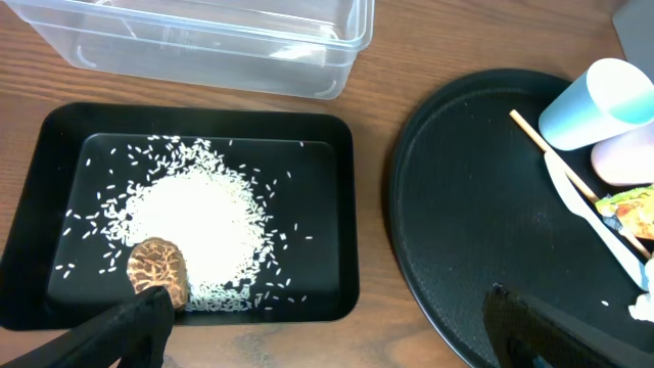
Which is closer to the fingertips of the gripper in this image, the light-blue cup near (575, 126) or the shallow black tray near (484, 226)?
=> The shallow black tray
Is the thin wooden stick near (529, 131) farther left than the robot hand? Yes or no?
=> No
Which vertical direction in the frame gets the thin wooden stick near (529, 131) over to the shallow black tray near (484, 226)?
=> Down
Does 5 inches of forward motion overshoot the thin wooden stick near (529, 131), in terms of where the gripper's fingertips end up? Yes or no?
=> No
